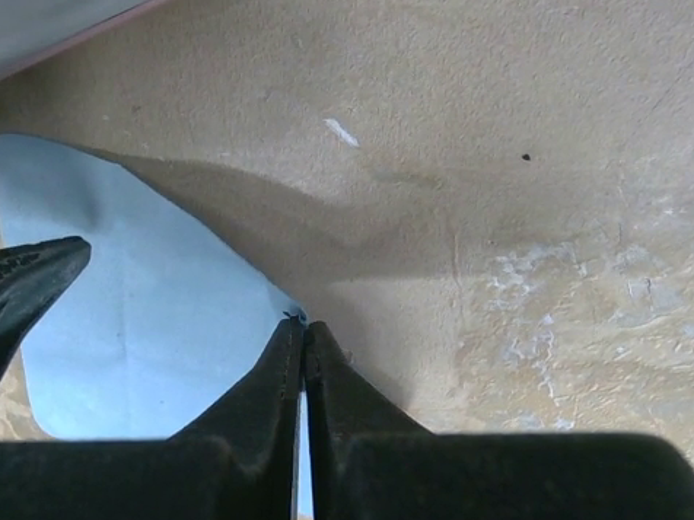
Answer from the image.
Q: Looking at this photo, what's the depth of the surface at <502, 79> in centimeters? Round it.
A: 13 cm
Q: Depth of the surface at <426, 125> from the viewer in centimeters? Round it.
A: 14 cm
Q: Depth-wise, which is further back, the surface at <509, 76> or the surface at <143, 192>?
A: the surface at <143, 192>
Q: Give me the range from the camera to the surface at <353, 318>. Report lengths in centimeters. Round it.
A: 17 cm
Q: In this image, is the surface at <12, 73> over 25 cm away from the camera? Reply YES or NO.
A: NO
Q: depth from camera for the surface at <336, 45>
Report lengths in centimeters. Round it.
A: 13 cm
